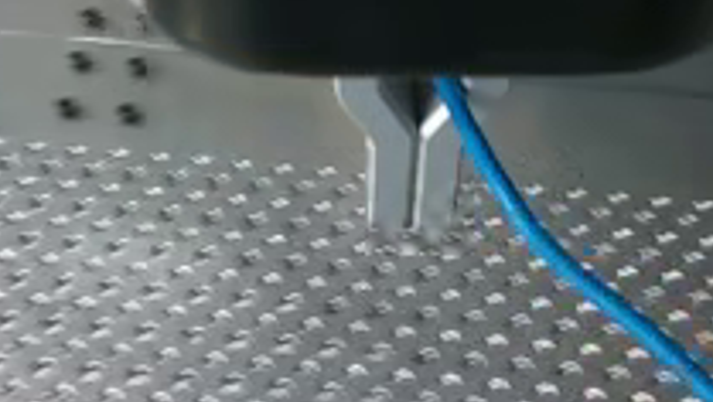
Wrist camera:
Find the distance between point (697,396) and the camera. approx. 44.3 centimeters
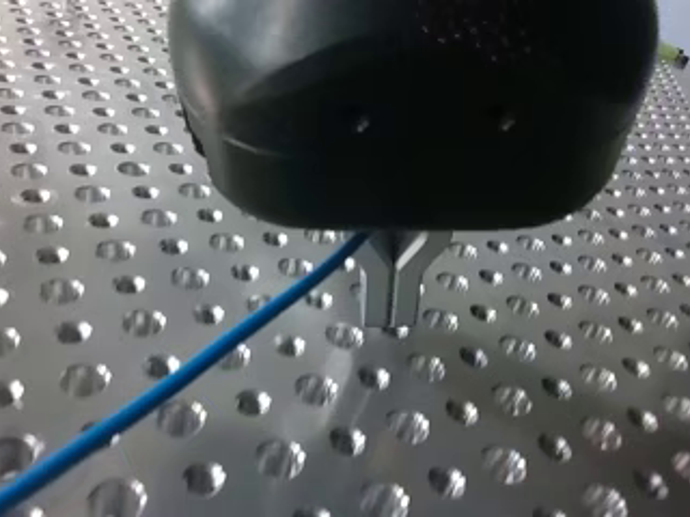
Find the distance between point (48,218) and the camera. approx. 16.6 centimeters
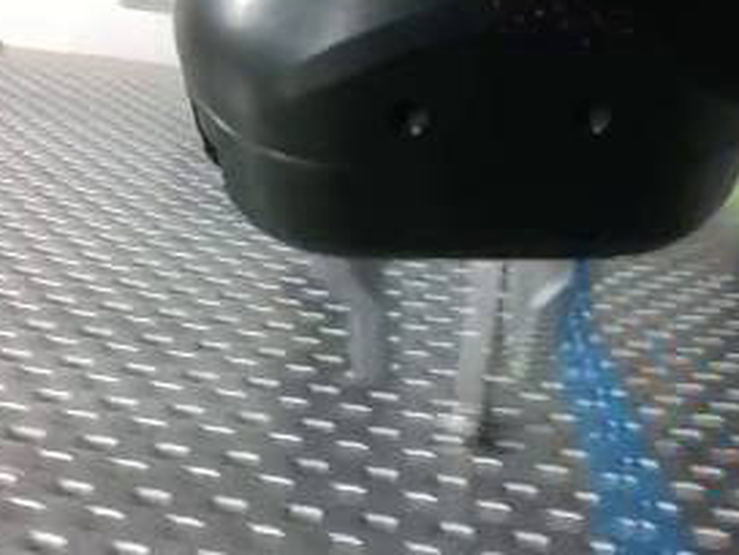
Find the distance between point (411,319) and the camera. approx. 32.5 centimeters
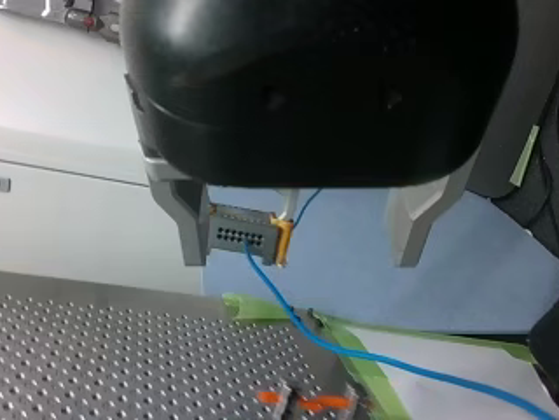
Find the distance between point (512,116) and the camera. approx. 112.5 centimeters
